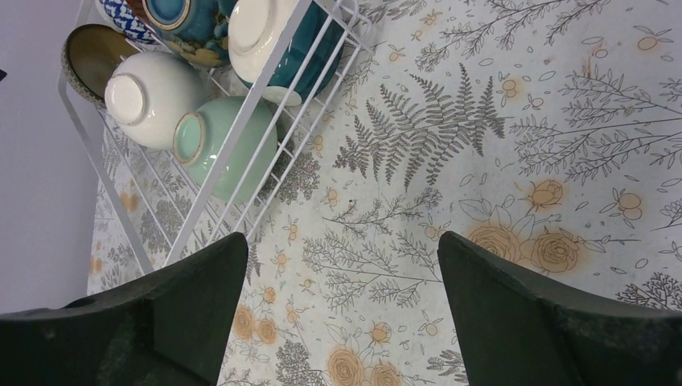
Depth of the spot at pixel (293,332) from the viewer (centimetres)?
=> 35.8 centimetres.
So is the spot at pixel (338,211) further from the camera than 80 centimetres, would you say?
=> No.
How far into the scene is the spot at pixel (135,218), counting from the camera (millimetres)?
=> 577 millimetres.
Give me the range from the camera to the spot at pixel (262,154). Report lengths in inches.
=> 13.5 inches.
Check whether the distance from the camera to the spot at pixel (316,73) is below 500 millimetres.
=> Yes.
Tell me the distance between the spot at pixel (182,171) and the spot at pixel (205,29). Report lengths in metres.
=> 0.223 metres.
